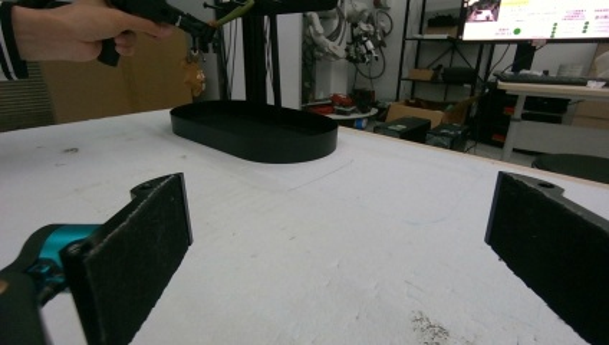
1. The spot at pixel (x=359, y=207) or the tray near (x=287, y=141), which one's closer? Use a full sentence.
Of the tray near (x=287, y=141) and the spot at pixel (x=359, y=207), the shallower in depth is the spot at pixel (x=359, y=207).
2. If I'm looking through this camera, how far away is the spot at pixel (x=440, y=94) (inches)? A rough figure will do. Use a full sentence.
The spot at pixel (x=440, y=94) appears at a camera distance of 119 inches.
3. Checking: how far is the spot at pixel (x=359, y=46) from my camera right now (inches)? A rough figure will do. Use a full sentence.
From the viewpoint of this photo, the spot at pixel (x=359, y=46) is 112 inches away.
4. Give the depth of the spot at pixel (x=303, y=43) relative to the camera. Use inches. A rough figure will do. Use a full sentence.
The spot at pixel (x=303, y=43) sits 111 inches from the camera.
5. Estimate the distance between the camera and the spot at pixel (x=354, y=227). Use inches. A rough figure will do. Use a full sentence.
The camera's distance to the spot at pixel (x=354, y=227) comes out to 10 inches.
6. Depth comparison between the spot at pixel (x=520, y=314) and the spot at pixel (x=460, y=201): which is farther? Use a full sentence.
Of the spot at pixel (x=520, y=314) and the spot at pixel (x=460, y=201), the one sitting further away is the spot at pixel (x=460, y=201).
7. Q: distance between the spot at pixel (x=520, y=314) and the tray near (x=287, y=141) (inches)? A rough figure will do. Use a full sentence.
The estimated distance from the tray near (x=287, y=141) to the spot at pixel (x=520, y=314) is 10 inches.
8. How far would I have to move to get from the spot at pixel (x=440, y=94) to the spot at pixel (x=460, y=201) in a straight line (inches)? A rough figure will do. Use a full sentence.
The estimated distance from the spot at pixel (x=460, y=201) to the spot at pixel (x=440, y=94) is 121 inches.
